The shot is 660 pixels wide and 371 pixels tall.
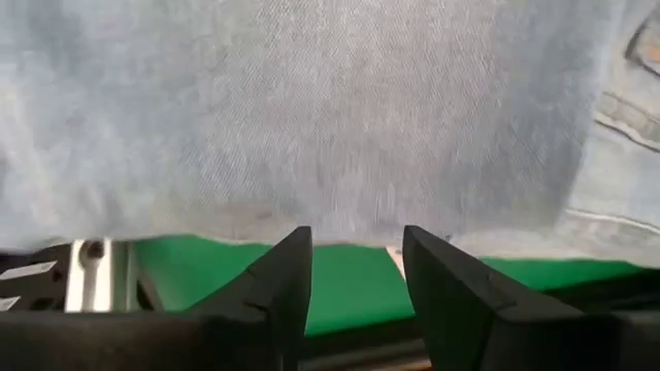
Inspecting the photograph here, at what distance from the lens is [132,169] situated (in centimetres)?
14.2

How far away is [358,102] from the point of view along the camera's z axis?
139 mm

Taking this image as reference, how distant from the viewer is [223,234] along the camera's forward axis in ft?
0.519

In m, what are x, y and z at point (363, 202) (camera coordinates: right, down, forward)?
(0.016, 0.007, 0.156)

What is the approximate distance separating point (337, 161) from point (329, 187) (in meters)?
0.013

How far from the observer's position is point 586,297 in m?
0.206

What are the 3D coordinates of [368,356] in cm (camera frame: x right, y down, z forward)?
(2.5, 10.8, 21.2)

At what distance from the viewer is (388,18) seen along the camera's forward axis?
0.125 meters

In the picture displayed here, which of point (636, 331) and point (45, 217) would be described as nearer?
point (636, 331)

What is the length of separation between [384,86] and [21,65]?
136 millimetres

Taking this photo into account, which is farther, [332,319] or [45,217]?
[332,319]

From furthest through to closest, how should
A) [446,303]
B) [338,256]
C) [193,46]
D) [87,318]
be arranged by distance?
1. [338,256]
2. [193,46]
3. [446,303]
4. [87,318]

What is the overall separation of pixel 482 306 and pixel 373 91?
0.316ft

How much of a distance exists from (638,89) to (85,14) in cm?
22.0

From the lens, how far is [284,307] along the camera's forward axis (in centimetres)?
6.5

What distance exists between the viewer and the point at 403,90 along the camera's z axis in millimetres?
138

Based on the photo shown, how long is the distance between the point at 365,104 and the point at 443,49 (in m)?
0.037

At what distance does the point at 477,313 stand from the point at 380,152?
0.301 feet

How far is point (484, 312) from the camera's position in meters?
0.064

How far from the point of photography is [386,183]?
15.4 cm

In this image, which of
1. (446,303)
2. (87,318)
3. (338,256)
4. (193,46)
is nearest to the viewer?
(87,318)

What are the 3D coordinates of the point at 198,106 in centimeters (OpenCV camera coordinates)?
(-5.3, -3.2, 13.4)

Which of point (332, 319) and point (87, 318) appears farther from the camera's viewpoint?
point (332, 319)
